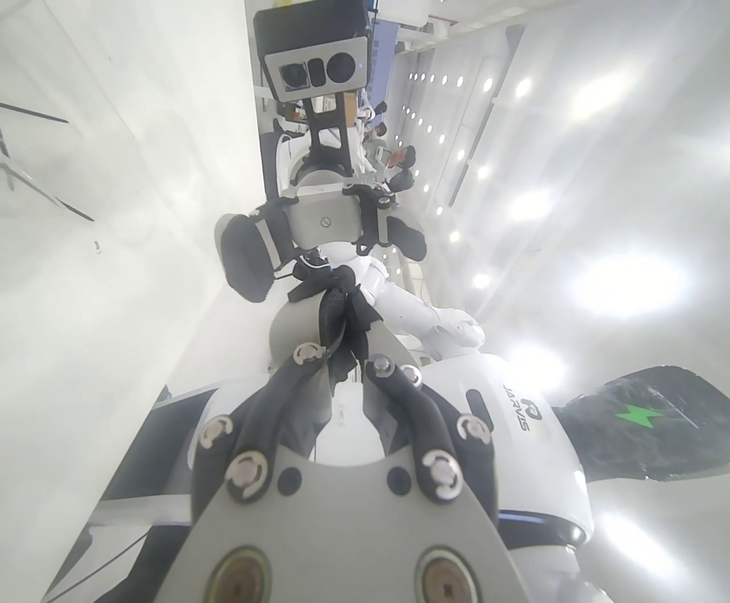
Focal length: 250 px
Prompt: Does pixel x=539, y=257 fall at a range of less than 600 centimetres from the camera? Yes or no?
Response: Yes.

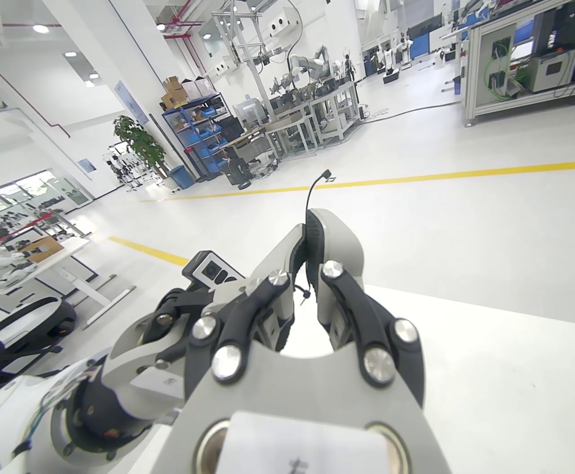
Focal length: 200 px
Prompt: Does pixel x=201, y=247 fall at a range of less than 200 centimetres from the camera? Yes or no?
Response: No.

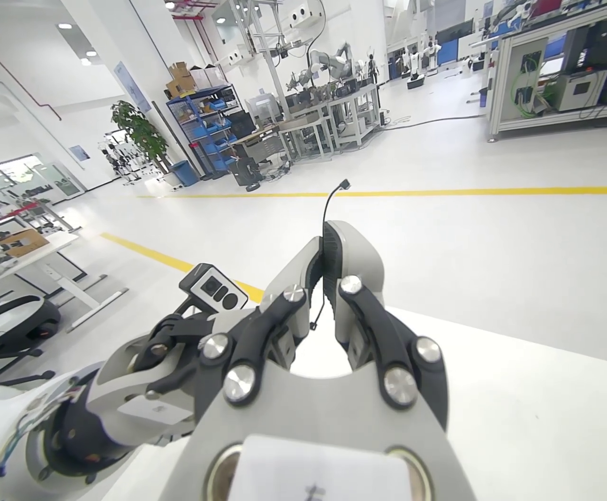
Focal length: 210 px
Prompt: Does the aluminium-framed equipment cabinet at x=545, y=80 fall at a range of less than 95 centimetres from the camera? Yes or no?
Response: No.

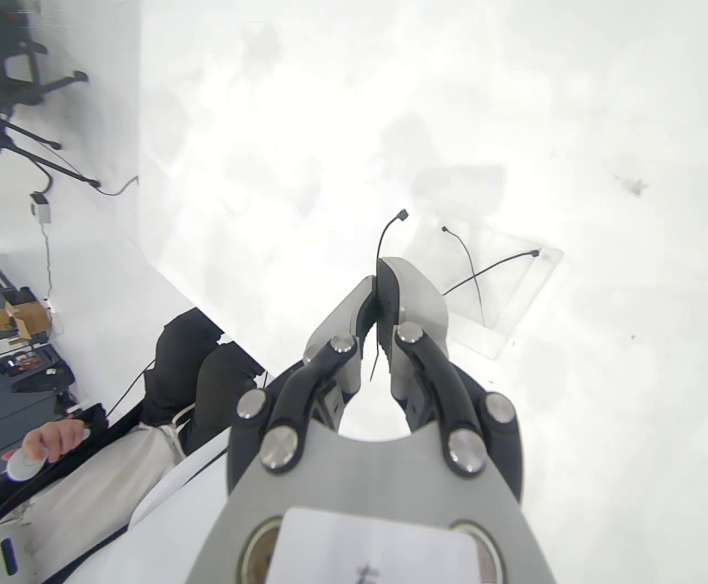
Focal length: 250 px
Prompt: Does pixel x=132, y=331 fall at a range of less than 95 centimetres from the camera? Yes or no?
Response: No.

